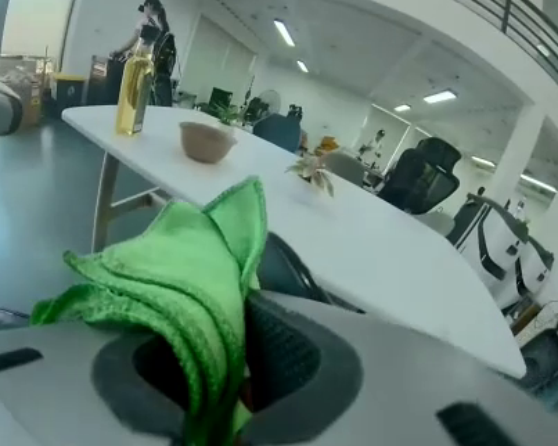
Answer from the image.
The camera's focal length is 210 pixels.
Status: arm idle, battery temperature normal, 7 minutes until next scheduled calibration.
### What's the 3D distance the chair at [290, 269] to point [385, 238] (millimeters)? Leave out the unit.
360

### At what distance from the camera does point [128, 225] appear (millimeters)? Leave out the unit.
1101

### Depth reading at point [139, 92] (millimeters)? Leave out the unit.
259

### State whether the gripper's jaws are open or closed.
Closed on something

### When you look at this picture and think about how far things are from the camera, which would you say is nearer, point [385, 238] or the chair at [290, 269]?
chair at [290, 269]

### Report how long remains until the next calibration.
7 minutes

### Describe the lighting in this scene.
The room is evenly lit by rows of bright ceiling lights.

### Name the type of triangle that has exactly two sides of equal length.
It is called an isosceles triangle.

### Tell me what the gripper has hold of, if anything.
It is holding a green cloth.

